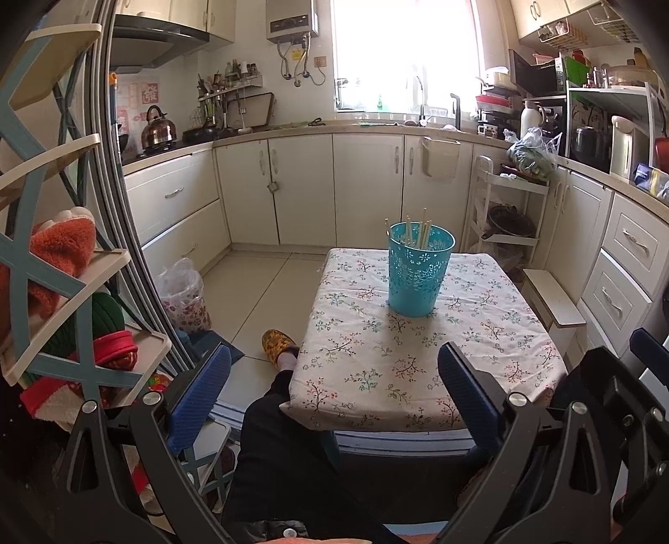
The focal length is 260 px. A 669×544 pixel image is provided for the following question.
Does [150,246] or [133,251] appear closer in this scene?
[133,251]

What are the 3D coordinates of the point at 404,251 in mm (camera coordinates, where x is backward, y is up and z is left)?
(-427, 35, -123)

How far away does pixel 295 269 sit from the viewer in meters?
1.498

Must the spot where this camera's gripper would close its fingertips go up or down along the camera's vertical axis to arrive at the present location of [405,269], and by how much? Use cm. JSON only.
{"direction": "up", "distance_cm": 4.0}

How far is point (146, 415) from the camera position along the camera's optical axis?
0.054 m

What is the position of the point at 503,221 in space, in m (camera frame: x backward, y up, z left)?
(-1.081, 0.258, -0.867)

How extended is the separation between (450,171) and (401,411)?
1120 mm

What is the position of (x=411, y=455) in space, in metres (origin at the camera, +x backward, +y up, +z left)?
(-0.586, -0.534, -0.228)

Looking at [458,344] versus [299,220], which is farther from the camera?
[299,220]

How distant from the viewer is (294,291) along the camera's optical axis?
131.4 cm

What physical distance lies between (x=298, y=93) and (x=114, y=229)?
5.493 feet

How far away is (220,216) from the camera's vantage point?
1526mm

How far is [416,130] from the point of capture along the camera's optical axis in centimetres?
109.7

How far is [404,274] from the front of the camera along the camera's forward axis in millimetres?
450

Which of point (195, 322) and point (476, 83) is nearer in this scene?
point (195, 322)

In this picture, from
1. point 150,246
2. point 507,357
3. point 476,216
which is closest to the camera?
point 507,357

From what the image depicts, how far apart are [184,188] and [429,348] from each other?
1.340 m

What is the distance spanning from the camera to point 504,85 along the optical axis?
1.002 meters

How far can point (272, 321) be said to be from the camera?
3.706 feet

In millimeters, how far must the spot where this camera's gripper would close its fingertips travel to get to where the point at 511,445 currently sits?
99

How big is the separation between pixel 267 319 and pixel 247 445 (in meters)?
0.869

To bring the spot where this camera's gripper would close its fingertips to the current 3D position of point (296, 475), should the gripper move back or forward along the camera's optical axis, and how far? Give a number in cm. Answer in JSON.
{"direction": "forward", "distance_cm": 12.5}

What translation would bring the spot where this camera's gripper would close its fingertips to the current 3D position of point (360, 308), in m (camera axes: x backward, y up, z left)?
(-0.397, -0.041, -0.058)

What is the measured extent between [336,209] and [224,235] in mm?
776

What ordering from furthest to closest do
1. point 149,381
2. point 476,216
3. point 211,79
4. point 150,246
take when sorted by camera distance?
point 211,79, point 476,216, point 150,246, point 149,381

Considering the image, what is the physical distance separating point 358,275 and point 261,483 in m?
0.497

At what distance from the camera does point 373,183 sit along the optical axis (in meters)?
1.297
